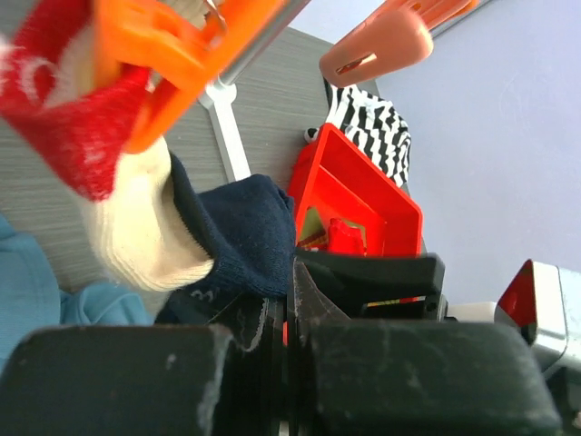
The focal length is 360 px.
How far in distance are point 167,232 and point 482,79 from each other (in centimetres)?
87.3

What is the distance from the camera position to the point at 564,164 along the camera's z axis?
685mm

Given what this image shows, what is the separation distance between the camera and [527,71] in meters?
0.71

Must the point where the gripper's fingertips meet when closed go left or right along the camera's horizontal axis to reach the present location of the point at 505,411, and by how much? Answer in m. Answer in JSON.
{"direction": "right", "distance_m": 0.021}

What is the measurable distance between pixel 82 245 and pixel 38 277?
0.07 m

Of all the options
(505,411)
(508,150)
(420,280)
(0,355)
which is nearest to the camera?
(505,411)

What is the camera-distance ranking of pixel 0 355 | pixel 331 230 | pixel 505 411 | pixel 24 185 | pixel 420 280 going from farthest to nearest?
pixel 331 230 → pixel 24 185 → pixel 0 355 → pixel 420 280 → pixel 505 411

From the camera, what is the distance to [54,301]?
29.5 centimetres

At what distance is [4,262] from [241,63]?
0.35m

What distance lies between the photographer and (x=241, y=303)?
9.2cm

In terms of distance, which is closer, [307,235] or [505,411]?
[505,411]

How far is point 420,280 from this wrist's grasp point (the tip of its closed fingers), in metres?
0.08

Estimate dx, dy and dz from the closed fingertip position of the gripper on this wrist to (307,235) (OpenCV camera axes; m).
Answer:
(0.029, 0.007, 0.425)

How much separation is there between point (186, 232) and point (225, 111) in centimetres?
45.7

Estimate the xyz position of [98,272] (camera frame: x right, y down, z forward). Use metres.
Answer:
(-0.205, 0.056, 0.375)

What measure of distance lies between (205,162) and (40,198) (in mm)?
205

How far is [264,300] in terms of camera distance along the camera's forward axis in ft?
0.31

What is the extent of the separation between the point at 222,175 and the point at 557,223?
659 millimetres

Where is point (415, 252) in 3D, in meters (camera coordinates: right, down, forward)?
(0.233, 0.062, 0.668)

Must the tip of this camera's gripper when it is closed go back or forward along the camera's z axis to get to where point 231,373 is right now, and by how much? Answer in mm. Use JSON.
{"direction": "back", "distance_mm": 110}

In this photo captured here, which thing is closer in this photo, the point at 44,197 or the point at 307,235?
the point at 44,197

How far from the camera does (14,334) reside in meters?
0.27

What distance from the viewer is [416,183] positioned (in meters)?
0.91

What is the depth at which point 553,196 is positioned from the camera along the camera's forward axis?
0.70 m

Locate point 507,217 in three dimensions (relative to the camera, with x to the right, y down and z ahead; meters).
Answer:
(0.467, -0.005, 0.765)

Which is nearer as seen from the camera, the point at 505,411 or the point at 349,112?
the point at 505,411

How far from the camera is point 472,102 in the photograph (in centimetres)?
79.5
